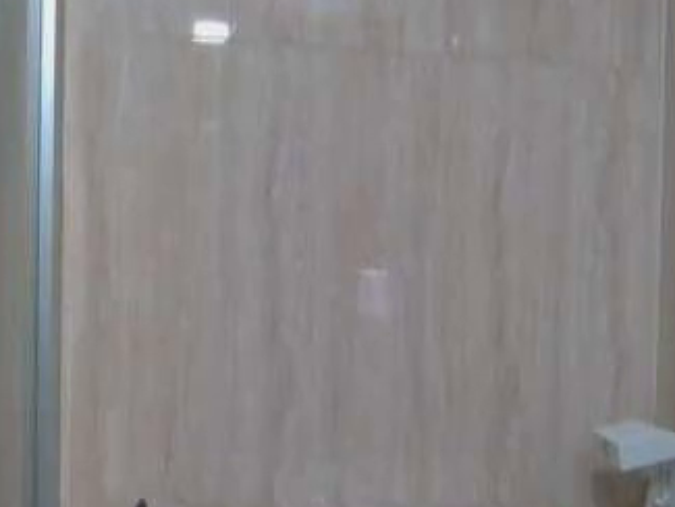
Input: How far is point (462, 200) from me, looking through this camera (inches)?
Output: around 47.5 inches
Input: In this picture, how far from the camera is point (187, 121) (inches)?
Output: around 44.3 inches
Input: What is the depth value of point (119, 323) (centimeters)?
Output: around 107.5 centimeters
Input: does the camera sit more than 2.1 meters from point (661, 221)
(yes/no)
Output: no
